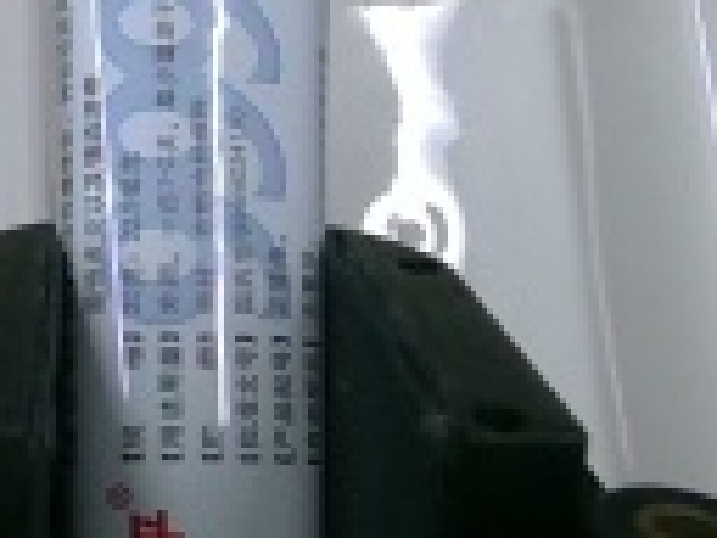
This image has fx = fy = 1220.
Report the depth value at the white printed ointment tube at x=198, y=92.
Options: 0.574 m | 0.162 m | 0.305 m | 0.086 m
0.086 m
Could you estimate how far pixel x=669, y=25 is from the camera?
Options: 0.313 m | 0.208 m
0.313 m
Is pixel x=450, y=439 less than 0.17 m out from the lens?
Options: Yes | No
Yes
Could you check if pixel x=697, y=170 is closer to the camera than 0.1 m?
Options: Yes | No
No
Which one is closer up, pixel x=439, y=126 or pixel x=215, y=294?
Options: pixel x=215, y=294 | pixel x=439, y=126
pixel x=215, y=294
